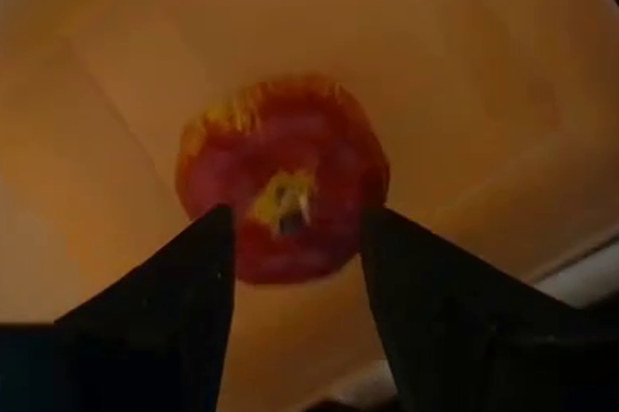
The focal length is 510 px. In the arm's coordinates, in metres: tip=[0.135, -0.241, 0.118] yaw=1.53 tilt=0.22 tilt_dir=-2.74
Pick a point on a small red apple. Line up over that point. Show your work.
Small red apple: at (285, 171)
Going straight down, the gripper lands at: (308, 176)
Offset right in the picture ~ -0.007 m
Offset up in the picture ~ 0.002 m
Picture right, in the arm's axes = (cos(yaw), sin(yaw)) = (cos(1.53), sin(1.53)) = (0.041, 0.999)
Picture up, in the arm's axes = (-sin(yaw), cos(yaw)) = (-0.999, 0.041)
Move = offset right * picture right + offset up * picture up = -0.007 * (0.041, 0.999) + 0.002 * (-0.999, 0.041) = (-0.002, -0.007) m
Goal = tip + move = (0.135, -0.241) + (-0.002, -0.007) = (0.133, -0.248) m
Distance to move = sqrt((-0.002)**2 + (-0.007)**2) = 0.007 m
Lined up before moving (within 0.02 m)? 0.007 < 0.02, so yes
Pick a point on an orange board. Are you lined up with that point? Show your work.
Orange board: at (463, 60)
Going straight down, the gripper lands at: (308, 176)
Offset right in the picture ~ 0.068 m
Offset up in the picture ~ 0.038 m
Picture right, in the arm's axes = (cos(yaw), sin(yaw)) = (cos(1.53), sin(1.53)) = (0.041, 0.999)
Picture up, in the arm's axes = (-sin(yaw), cos(yaw)) = (-0.999, 0.041)
Move = offset right * picture right + offset up * picture up = 0.068 * (0.041, 0.999) + 0.038 * (-0.999, 0.041) = (-0.035, 0.069) m
Goal = tip + move = (0.135, -0.241) + (-0.035, 0.069) = (0.100, -0.172) m
Distance to move = sqrt((-0.035)**2 + 0.069**2) = 0.077 m
Lined up (within 0.02 m)? 0.077 >= 0.02, so no
